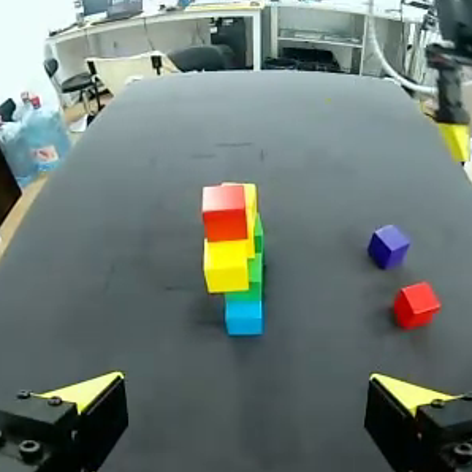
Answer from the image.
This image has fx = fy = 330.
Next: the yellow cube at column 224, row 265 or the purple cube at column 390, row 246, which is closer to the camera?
The yellow cube
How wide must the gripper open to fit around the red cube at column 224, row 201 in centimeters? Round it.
3 cm
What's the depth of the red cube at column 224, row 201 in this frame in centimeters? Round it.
23 cm
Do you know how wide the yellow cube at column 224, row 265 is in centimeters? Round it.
3 cm
